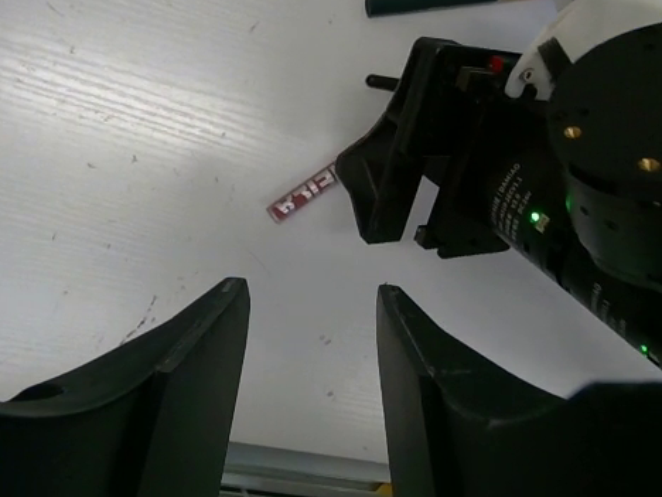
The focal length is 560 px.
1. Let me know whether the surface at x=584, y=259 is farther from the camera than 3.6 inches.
Yes
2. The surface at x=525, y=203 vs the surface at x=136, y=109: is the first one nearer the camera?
Yes
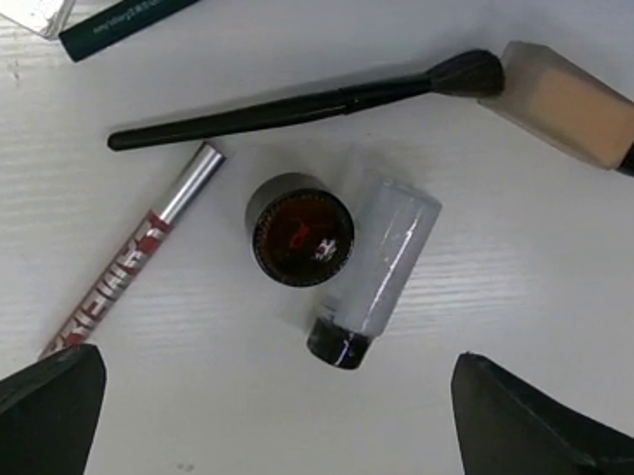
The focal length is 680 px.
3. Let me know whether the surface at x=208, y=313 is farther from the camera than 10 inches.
Yes
